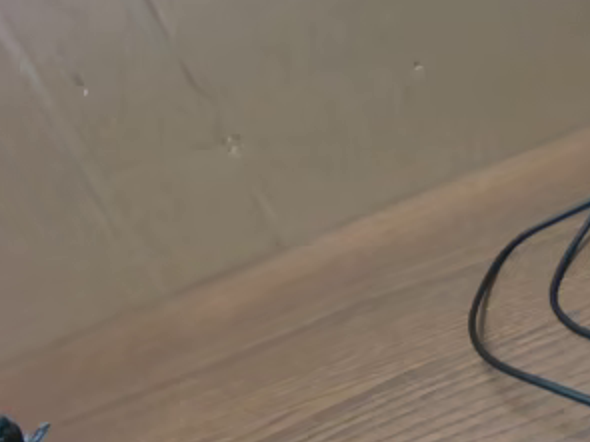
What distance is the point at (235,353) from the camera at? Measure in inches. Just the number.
21.2
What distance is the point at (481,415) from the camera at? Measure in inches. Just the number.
13.5
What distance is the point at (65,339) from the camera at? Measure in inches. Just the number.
29.7
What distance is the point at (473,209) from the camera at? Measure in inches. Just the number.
21.6
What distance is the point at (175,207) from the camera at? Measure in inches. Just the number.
26.5
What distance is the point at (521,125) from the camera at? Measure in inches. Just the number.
23.4
